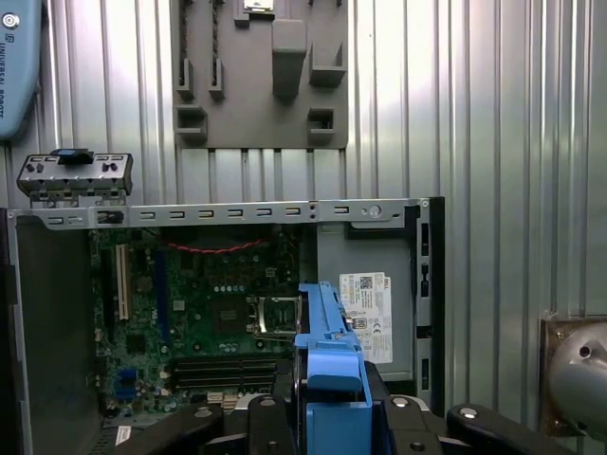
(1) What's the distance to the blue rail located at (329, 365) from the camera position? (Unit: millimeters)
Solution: Somewhere near 119 millimeters.
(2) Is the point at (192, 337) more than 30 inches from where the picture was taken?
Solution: No.
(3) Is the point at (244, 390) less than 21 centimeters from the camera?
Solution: No.
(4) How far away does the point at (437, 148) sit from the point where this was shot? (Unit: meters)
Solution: Roughly 0.472 meters.
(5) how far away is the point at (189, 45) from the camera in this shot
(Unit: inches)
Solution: 17.1 inches, roughly.
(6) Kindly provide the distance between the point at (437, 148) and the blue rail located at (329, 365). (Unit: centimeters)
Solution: Straight line: 41.5 centimeters.
